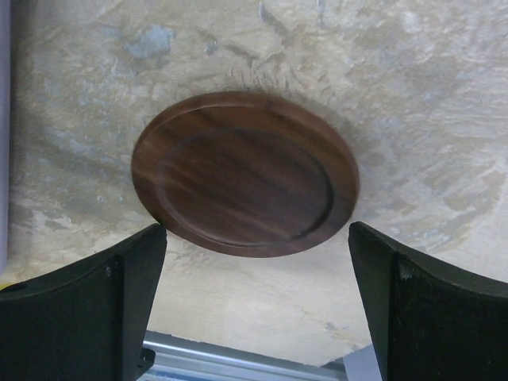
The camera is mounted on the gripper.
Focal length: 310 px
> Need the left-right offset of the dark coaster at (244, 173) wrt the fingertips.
0.4 cm left
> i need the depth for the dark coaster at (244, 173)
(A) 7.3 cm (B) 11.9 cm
B
